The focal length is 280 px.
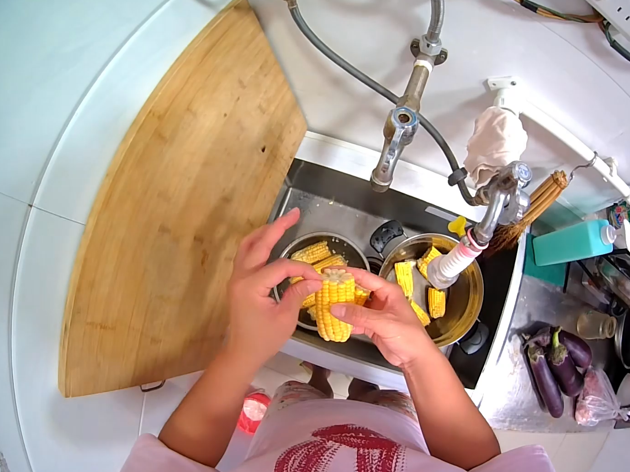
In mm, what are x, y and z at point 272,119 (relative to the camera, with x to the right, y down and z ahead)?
(-77, -210, 470)

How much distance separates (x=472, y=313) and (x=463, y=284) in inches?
4.04

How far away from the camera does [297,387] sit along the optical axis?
2.226ft

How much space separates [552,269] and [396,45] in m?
0.621

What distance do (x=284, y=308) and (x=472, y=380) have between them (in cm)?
51.4

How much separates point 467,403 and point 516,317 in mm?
385

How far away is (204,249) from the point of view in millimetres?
412

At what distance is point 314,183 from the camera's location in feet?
2.582

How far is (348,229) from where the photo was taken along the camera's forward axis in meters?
0.751

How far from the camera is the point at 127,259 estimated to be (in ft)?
0.903

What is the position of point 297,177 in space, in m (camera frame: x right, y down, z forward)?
(-0.050, -0.167, 0.797)

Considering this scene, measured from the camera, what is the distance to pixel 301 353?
527mm

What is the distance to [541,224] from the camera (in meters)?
0.540

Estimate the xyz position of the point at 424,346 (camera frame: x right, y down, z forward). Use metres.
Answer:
(0.112, 0.113, 0.257)

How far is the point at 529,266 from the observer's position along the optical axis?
515 mm

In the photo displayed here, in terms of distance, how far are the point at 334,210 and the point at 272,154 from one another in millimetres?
302

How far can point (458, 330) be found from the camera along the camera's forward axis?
0.565 m
